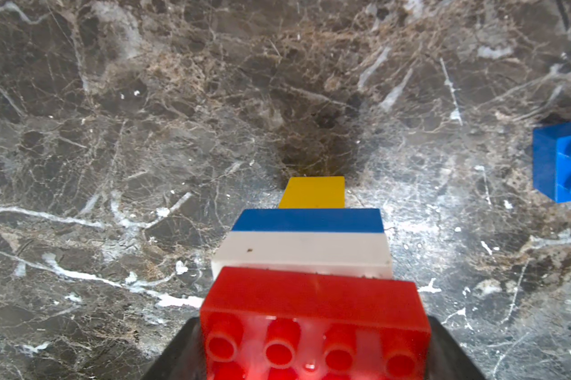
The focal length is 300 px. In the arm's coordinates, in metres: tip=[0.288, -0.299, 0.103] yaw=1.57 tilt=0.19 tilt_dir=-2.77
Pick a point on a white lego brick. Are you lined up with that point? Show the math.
White lego brick: at (351, 255)
Spot straight below the gripper: (310, 336)
Offset right in the image ≈ 0.013 m
Offset up in the image ≈ 0.017 m
Image right, in the arm's axes = (cos(yaw), sin(yaw)) = (cos(1.57), sin(1.57)) = (0.001, 1.000)
Image up, in the arm's axes = (-sin(yaw), cos(yaw)) = (-1.000, 0.001)
Move = offset right × image right + offset up × image up = 0.013 × (0.001, 1.000) + 0.017 × (-1.000, 0.001) = (-0.017, 0.013) m
Target = tip + move = (0.288, -0.299) + (-0.017, 0.013) = (0.271, -0.286) m
Length of the move = √((-0.017)² + 0.013²) = 0.021 m
Lined up (within 0.02 m)? 0.021 ≥ 0.02, so no
